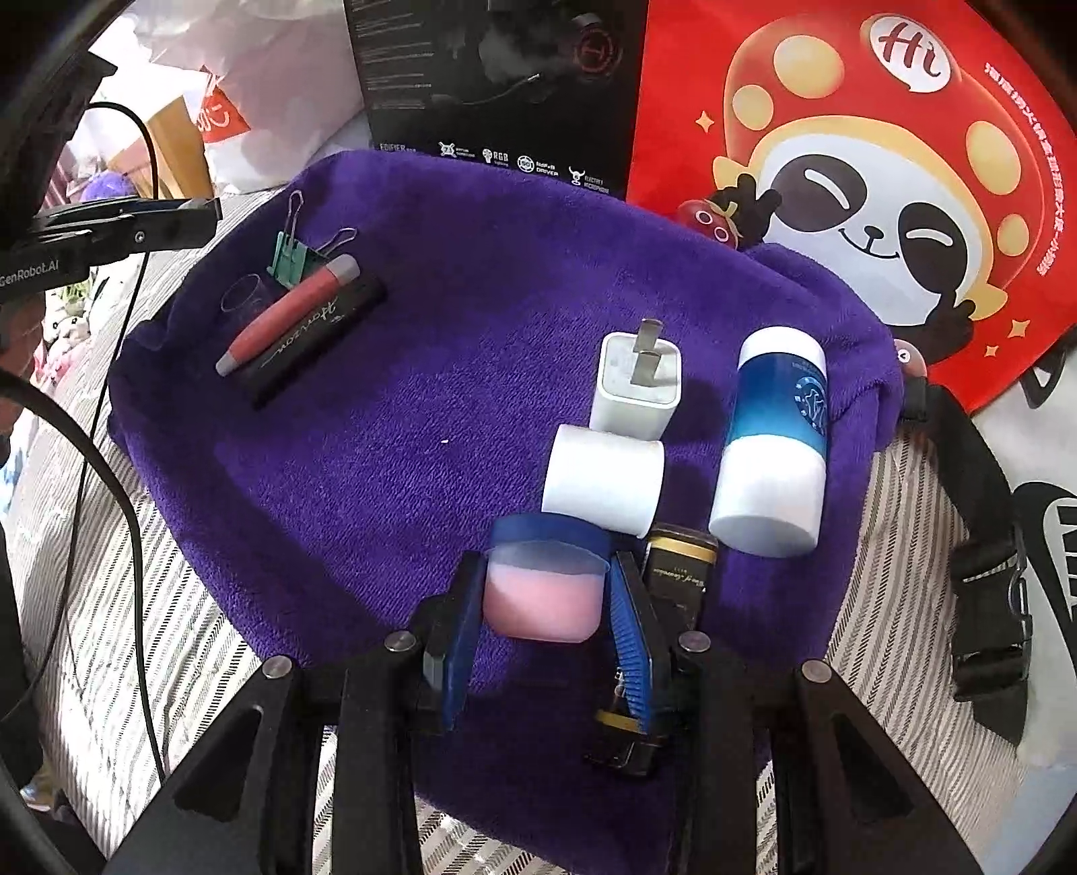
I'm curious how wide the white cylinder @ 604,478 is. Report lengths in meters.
0.031
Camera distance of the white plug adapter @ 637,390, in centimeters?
11.9
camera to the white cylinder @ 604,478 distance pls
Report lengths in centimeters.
11.0
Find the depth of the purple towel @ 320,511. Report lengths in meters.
0.132
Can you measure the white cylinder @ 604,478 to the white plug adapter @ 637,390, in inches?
1.1
